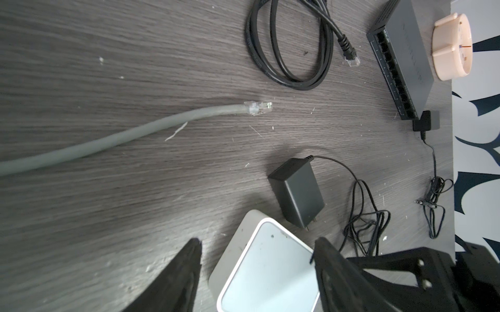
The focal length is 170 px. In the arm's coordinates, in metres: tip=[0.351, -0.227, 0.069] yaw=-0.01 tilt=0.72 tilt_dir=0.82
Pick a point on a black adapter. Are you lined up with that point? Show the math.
Black adapter: pixel (292, 180)
Going straight down, the gripper lands at: (219, 219)
Error right in the picture ~ 0.056 m
Error up in the picture ~ 0.029 m
Picture right, in the arm's axes = (cos(yaw), sin(yaw)) = (cos(-0.01), sin(-0.01)) = (1.000, -0.010)
Picture up, in the arm's axes = (-sin(yaw), cos(yaw)) = (0.010, 1.000)
Move = error right * picture right + error up * picture up = 0.056 * (1.000, -0.010) + 0.029 * (0.010, 1.000) = (0.056, 0.028) m
Target = tip + move = (0.351, -0.227) + (0.056, 0.028) = (0.407, -0.199) m
Distance to move = sqrt(0.056**2 + 0.028**2) = 0.063 m
Lined up (within 0.02 m)? 0.063 >= 0.02, so no
